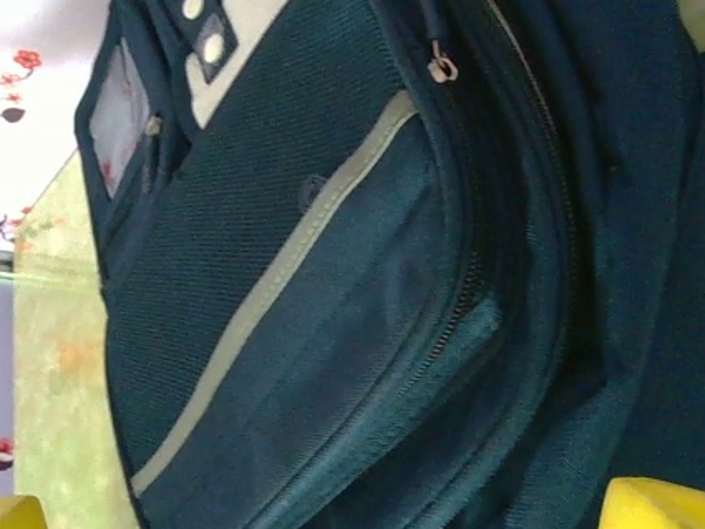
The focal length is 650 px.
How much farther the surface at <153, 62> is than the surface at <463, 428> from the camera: 165 mm.
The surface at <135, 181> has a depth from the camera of 361 mm.
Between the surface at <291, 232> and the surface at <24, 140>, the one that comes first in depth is the surface at <291, 232>.
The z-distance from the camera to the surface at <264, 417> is 224 mm.
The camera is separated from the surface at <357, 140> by 199 mm.
